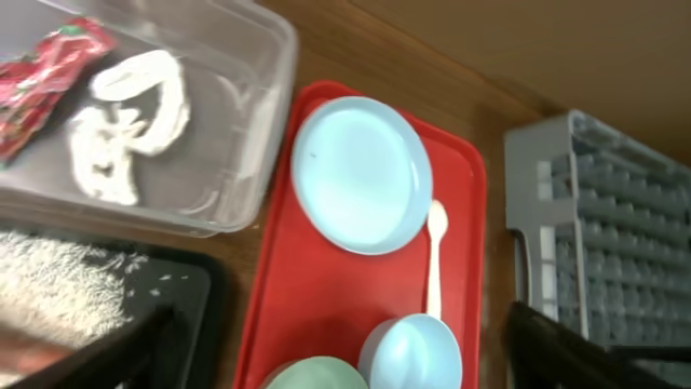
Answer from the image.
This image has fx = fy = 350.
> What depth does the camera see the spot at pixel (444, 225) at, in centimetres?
45.9 centimetres
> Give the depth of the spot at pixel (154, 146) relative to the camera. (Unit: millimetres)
300 millimetres
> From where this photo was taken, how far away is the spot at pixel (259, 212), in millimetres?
354 millimetres
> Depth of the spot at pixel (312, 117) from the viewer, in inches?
15.2 inches
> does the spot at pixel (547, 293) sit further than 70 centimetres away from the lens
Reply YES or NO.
NO
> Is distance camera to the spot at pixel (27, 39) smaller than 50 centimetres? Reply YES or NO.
YES
